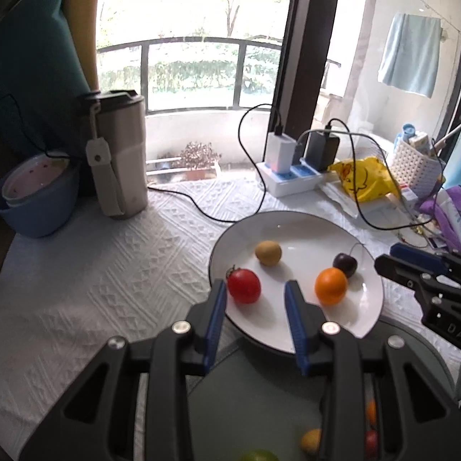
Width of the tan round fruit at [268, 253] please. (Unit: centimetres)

2.8 centimetres

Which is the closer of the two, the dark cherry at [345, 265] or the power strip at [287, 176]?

the dark cherry

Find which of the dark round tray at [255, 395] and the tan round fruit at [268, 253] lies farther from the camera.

the tan round fruit

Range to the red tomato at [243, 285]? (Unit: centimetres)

18.2 centimetres

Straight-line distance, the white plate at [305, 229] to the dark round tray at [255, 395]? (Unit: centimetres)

19.3 centimetres

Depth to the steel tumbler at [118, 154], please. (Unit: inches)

7.8 inches

